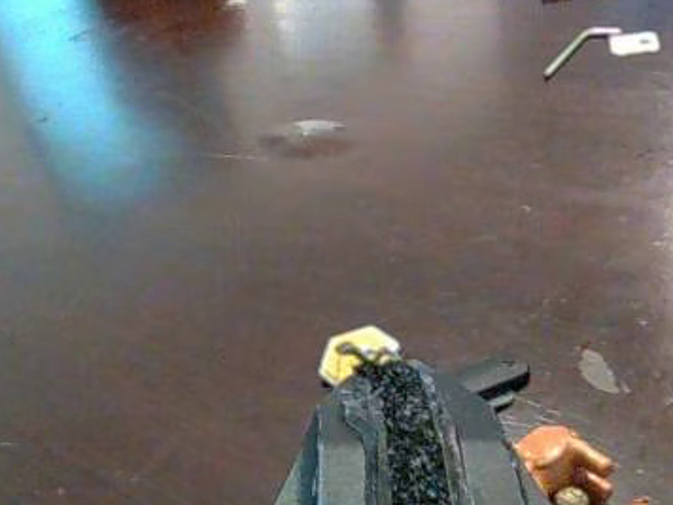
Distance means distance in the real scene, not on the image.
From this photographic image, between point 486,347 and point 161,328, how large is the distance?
10.6cm

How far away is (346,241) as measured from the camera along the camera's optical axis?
0.273 metres

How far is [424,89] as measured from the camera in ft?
1.204

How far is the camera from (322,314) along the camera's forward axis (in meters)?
0.241

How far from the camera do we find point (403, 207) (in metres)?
0.285

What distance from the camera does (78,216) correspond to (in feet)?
1.063

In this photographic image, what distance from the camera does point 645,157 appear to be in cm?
28.3

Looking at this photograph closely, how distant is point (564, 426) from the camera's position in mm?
187

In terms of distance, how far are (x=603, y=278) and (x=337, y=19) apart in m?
0.290

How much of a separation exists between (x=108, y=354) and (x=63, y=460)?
0.142 ft

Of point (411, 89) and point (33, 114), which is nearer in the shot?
point (411, 89)

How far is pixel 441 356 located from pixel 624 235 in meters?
0.078

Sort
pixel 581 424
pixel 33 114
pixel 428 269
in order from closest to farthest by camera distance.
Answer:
1. pixel 581 424
2. pixel 428 269
3. pixel 33 114

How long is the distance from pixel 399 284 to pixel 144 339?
0.279 feet

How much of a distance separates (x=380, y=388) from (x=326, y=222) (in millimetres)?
197

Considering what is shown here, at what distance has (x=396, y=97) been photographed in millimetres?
365

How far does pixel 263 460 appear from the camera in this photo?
7.73 inches

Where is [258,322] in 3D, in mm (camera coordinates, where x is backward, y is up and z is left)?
(-244, -23, 25)

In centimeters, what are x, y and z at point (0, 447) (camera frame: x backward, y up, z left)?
(-21.8, -5.7, 9.9)

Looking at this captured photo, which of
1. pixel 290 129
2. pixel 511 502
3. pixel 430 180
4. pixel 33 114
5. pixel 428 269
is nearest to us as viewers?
pixel 511 502

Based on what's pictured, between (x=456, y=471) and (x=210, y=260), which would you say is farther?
(x=210, y=260)

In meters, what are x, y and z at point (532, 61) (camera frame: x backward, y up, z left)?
(-0.371, 0.090, -0.093)

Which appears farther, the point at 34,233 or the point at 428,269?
the point at 34,233
